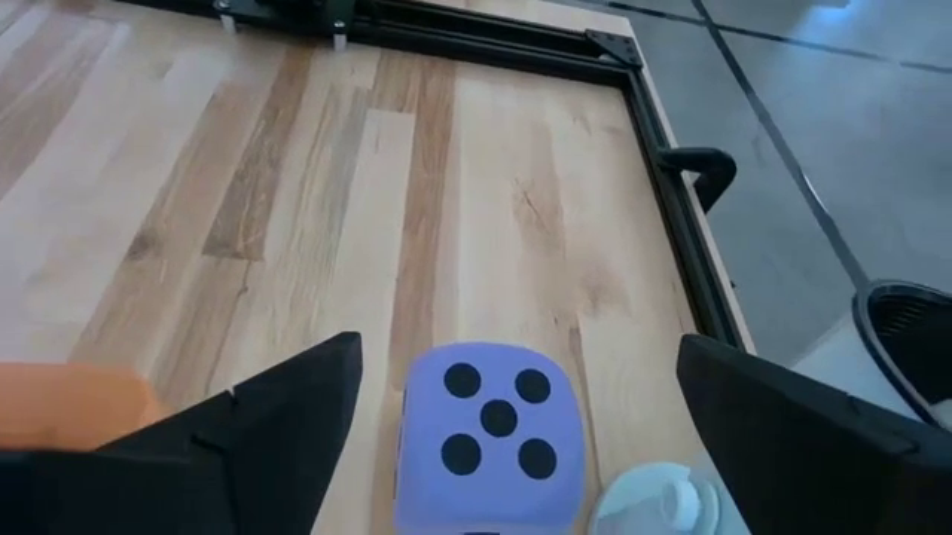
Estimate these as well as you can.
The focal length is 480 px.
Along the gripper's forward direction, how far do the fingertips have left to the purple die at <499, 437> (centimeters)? 7.3cm.
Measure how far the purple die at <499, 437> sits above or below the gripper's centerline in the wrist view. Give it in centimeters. Down by 8.5cm.
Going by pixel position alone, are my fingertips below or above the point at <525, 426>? Above.
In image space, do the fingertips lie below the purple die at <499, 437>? No.
